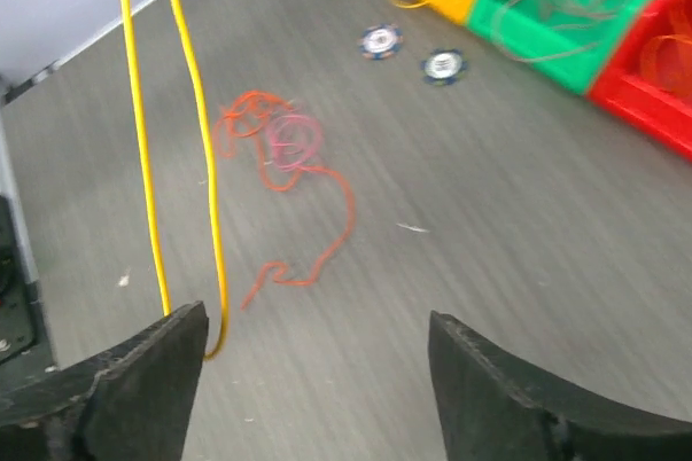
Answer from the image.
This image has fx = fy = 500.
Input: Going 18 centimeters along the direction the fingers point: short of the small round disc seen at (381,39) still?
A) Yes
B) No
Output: A
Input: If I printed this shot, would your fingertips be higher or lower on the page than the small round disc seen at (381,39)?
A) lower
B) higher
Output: A
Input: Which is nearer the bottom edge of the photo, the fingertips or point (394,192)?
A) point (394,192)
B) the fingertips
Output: B
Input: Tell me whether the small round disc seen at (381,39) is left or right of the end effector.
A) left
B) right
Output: B
